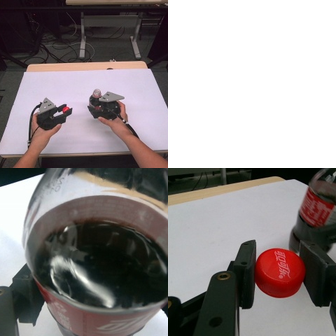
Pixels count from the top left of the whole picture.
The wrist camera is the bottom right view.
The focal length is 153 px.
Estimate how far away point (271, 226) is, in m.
0.38
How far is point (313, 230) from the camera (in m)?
0.17
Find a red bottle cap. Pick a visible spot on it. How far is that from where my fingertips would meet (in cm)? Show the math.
Where the fingertips would meet: at (281, 254), depth ≈ 11.2 cm
Red bottle cap: at (279, 271), depth ≈ 9.1 cm
Ahead = object depth - fingertip depth = 9.1 - 11.2 = -2.1 cm
Right of the fingertips ≈ -0.3 cm
Down from the fingertips ≈ 1.0 cm
Distance = √(ahead² + right² + down²) = √((-2.1)² + (-0.3)² + 1.0²) = 2.3 cm
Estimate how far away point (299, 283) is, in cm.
9.1
